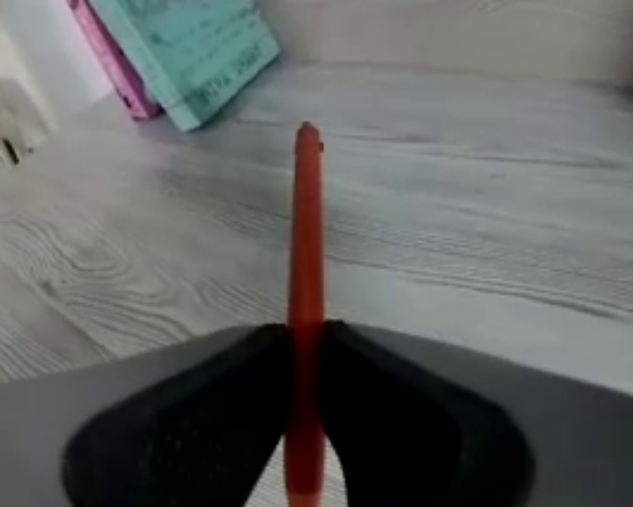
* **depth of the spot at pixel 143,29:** 246 mm
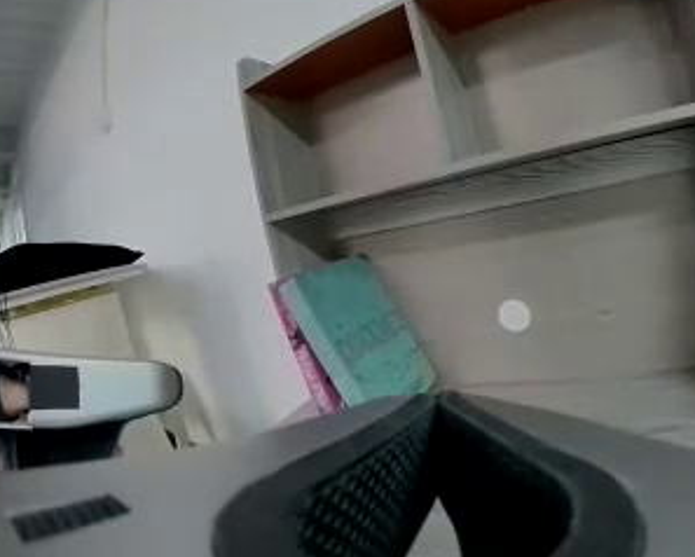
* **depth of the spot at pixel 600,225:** 374 mm
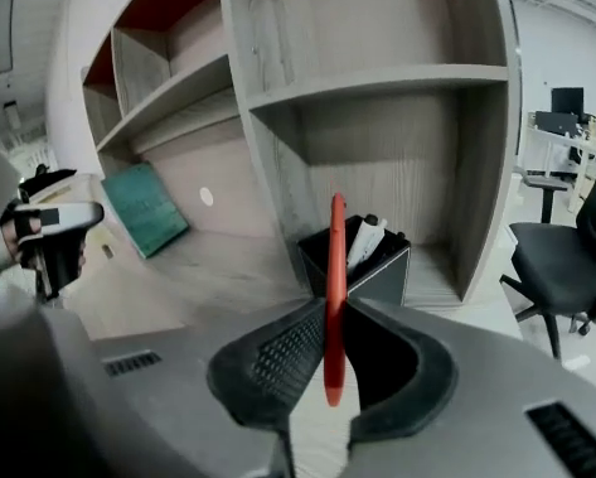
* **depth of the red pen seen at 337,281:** 118 mm
